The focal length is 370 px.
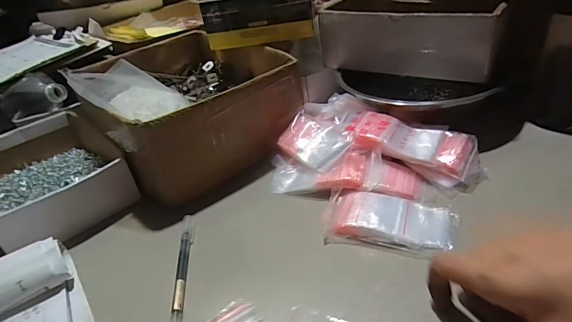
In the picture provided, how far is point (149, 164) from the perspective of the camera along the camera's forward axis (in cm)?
44.3

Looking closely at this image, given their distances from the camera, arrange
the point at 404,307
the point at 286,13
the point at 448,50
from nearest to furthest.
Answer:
the point at 404,307 < the point at 448,50 < the point at 286,13

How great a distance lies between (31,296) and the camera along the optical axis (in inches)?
14.00

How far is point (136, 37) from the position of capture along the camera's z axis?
2.626 ft

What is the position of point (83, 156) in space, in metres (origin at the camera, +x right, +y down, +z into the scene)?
(-0.322, -0.007, 0.592)

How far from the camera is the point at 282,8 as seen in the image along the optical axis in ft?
1.903

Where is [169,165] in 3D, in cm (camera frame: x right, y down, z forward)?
(-14.1, 0.5, 45.0)

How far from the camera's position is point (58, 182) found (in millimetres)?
528

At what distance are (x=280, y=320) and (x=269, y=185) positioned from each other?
193 millimetres

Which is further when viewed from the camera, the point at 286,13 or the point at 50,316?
the point at 286,13

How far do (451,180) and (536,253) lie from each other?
0.661 feet

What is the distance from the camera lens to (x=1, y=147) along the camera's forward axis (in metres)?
0.577

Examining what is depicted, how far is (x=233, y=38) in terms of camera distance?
600 mm

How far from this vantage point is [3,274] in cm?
35.1

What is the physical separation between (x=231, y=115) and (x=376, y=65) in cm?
25.1

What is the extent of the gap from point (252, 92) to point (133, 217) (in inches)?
8.62

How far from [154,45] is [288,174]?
0.396m

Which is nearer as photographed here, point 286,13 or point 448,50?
point 448,50

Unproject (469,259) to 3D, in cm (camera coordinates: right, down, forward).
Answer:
(13.3, 7.1, 26.8)

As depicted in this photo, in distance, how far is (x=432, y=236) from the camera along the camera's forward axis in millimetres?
365

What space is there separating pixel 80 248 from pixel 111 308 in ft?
0.362

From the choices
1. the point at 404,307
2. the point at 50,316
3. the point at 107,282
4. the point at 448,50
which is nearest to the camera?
the point at 404,307

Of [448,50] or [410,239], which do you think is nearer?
[410,239]
